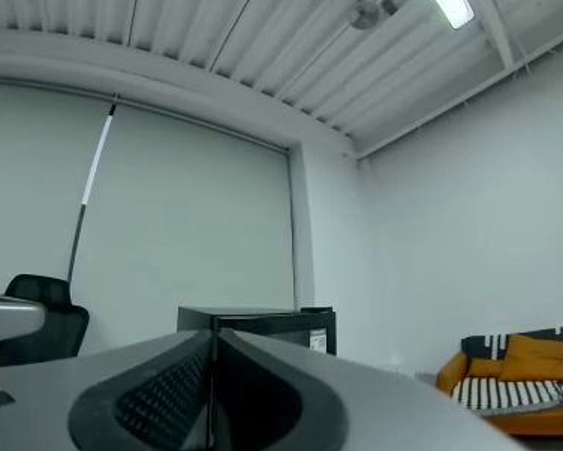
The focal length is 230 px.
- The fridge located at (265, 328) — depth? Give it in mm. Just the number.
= 542
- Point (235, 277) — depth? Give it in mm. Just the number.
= 1668
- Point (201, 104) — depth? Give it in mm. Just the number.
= 1674
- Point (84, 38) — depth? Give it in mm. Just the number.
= 1026
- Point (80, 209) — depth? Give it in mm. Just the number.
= 1094
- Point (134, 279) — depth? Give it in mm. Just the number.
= 1211
